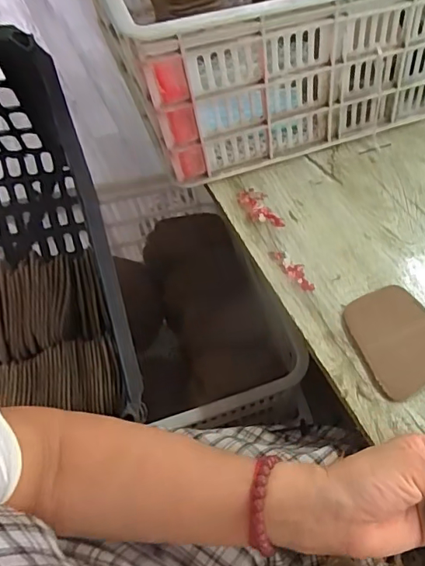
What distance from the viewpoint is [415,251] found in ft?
1.68

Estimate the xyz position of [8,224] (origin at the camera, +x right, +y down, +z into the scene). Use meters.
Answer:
(-0.290, -0.080, 0.855)

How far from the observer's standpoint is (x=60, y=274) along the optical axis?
745 millimetres

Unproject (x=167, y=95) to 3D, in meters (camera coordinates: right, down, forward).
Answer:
(-0.033, -0.181, 0.521)

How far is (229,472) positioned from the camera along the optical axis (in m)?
0.31

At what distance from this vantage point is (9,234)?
85.5cm

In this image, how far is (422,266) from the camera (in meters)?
0.50

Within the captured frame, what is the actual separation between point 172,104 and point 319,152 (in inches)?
8.06

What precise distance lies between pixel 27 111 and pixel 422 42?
20.88 inches

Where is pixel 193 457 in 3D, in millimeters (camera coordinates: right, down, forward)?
(-9, 119, 326)

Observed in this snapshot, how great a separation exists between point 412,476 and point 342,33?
46.1 cm

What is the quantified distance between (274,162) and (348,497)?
1.459 ft

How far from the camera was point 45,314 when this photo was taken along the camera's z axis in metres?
0.73

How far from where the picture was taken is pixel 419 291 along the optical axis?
0.48m

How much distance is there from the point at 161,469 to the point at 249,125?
1.307ft

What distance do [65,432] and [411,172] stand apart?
1.602ft

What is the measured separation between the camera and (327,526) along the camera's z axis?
0.920 ft

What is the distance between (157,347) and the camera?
2.945 ft
